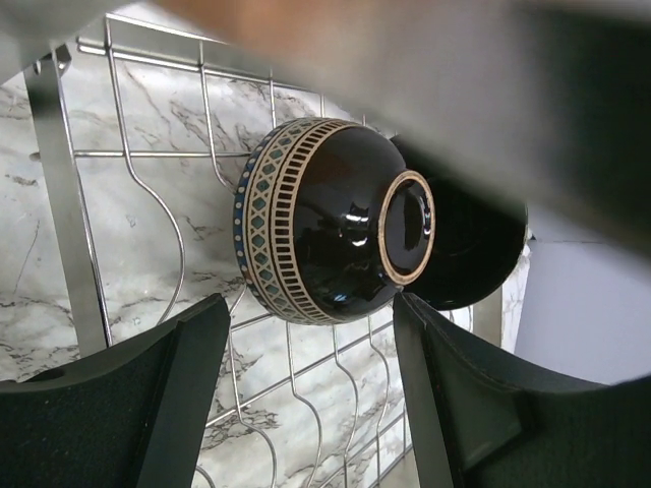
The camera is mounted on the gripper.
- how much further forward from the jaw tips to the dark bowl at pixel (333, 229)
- 3 cm
